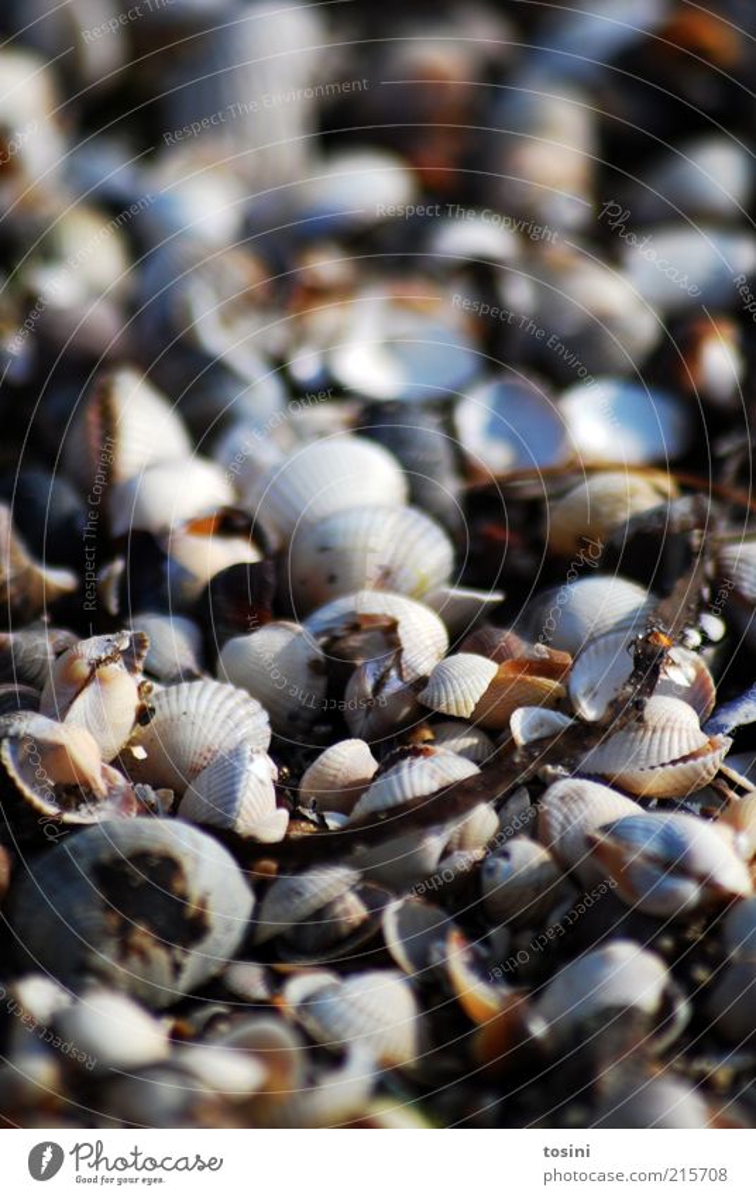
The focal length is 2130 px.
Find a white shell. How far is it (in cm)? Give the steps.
Pixel: (367, 555)
Edge pixels: (285, 566), (452, 545)
Apparent size = √((452 − 285)² + (566 − 545)²) = 168 px
Actual size ≈ 3.2 cm
Distance = focal length × actual size ÷ apparent size = 2130 × 3.2 ÷ 168 = 40.6 cm
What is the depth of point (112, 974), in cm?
33.6
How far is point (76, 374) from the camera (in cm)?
46.6
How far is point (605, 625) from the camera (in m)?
0.389
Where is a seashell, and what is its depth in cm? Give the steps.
Pixel: (133, 909)
Edge pixels: (11, 912), (251, 906)
Apparent size = √((251 − 11)² + (912 − 906)²) = 240 px
Actual size ≈ 3.9 cm
Distance = focal length × actual size ÷ apparent size = 2130 × 3.9 ÷ 240 = 34.6 cm
